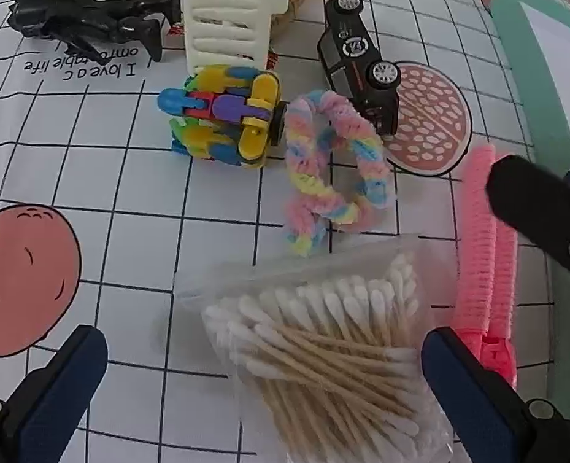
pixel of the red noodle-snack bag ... No red noodle-snack bag in this image
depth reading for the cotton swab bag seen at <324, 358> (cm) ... 11.4
